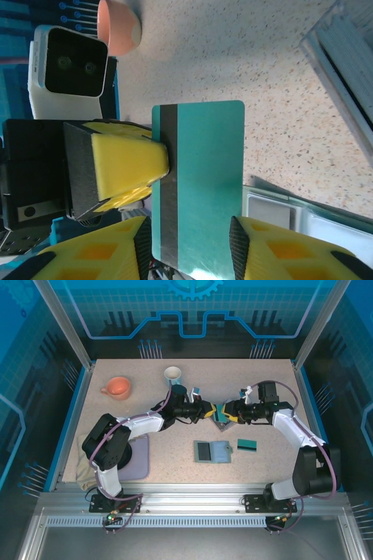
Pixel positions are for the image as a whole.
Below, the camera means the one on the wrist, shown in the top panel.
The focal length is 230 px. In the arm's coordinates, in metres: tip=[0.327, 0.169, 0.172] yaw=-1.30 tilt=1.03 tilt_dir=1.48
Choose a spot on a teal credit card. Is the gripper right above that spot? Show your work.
Teal credit card: pixel (204, 151)
Where the gripper would land: (224, 215)
Gap right in the picture ≈ -0.012 m
Gap up in the picture ≈ 0.027 m
Picture right, in the arm's axes = (cos(yaw), sin(yaw)) = (cos(-1.30), sin(-1.30)) = (0.267, -0.964)
Picture up, in the arm's axes = (-sin(yaw), cos(yaw)) = (0.964, 0.267)
Move = gap right * picture right + gap up * picture up = -0.012 * (0.267, -0.964) + 0.027 * (0.964, 0.267) = (0.023, 0.019) m
Target = tip + move = (0.327, 0.169) + (0.023, 0.019) = (0.350, 0.188) m
Length of the move = sqrt(0.023^2 + 0.019^2) = 0.030 m
Lined up (within 0.02 m)? 0.030 >= 0.02, so no
